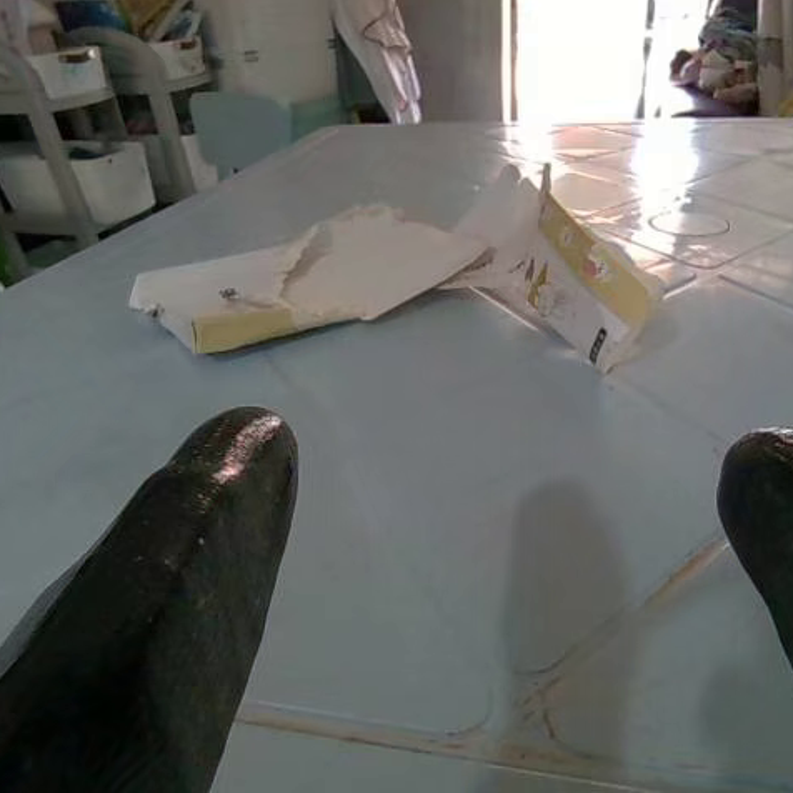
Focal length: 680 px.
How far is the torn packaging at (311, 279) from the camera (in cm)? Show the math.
True size: about 15.9 cm
Edge pixels: (162, 326), (461, 233)
Size in the image = sqrt((461 - 162)^2 + (326 - 233)^2) = 313 px
Depth = focal length * true size / size in the image = 680 * 15.9 / 313 = 34.5 cm
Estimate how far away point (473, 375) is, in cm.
27.3
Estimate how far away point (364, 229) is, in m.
0.40
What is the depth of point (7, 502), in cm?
21.4
